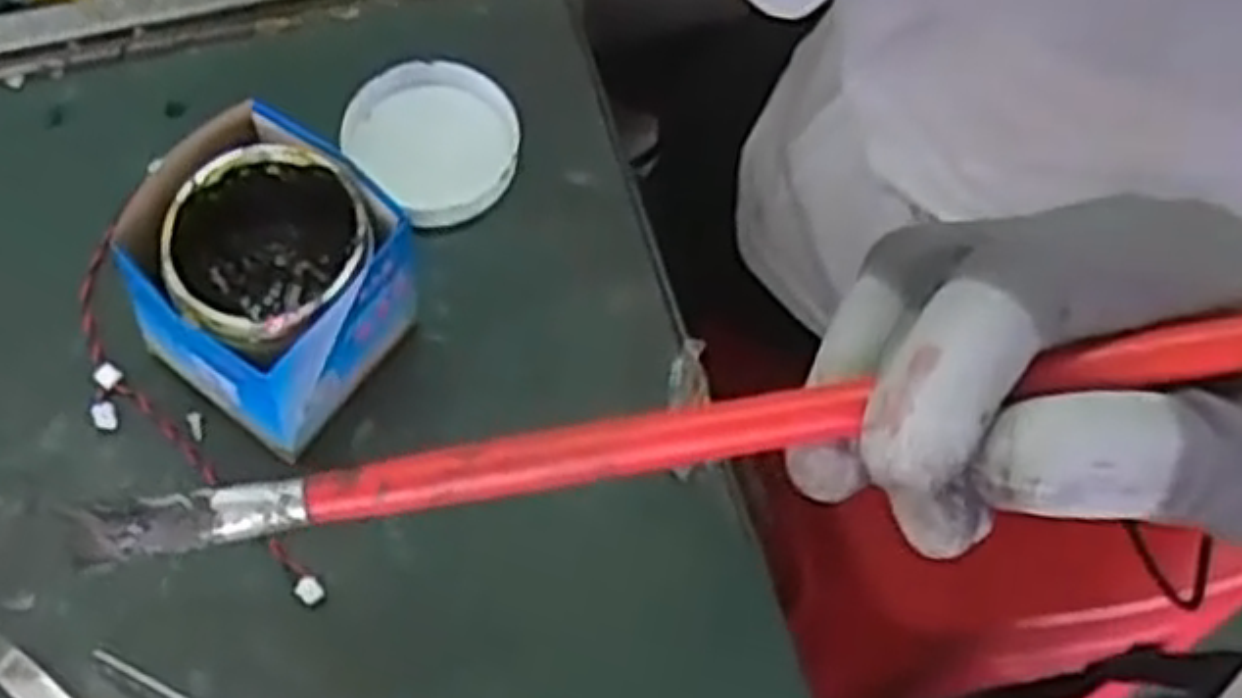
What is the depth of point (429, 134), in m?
0.68
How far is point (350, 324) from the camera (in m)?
0.55
